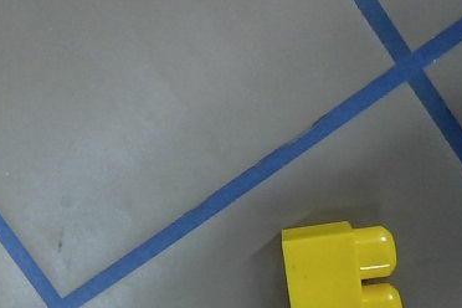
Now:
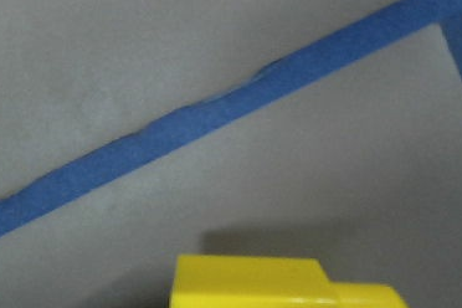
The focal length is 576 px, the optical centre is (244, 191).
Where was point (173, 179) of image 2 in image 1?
[277, 187]
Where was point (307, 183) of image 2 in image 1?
[349, 178]
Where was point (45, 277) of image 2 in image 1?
[218, 248]
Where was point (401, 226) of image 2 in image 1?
[406, 194]
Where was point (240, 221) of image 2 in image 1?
[316, 204]
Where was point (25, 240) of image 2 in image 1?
[205, 230]
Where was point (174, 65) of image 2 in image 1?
[269, 127]
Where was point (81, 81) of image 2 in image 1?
[223, 144]
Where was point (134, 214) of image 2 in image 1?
[259, 208]
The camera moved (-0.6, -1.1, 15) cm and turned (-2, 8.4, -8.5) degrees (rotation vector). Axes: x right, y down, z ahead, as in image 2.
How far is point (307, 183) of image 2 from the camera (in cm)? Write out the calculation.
In image 1: (349, 178)
Lens distortion: small
Corrected for the turn = (349, 178) rotated by (2, -8.4, 8.5) degrees = (266, 168)
Parallax in x = 266 - 307 = -41 px
Pixels from centre = 266 - 244 = 22 px
Depth = (focal length * move right - pixels from centre * move ahead) / parallax = (576 * (-0.6) - 22 * 15) / (-41) = (-345.6 - 330) / (-41) = -675.6 / (-41) = 16.5 cm
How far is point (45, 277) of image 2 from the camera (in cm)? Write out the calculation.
In image 1: (218, 248)
Lens distortion: small
Corrected for the turn = (218, 248) rotated by (2, -8.4, 8.5) degrees = (126, 218)
Parallax in x = 126 - 45 = 81 px
Pixels from centre = 126 - 244 = -118 px
Depth = (focal length * move right - pixels from centre * move ahead) / parallax = (576 * (-0.6) - (-118) * 15) / 81 = (-345.6 - (-1770)) / 81 = 1424.4 / 81 = 17.6 cm
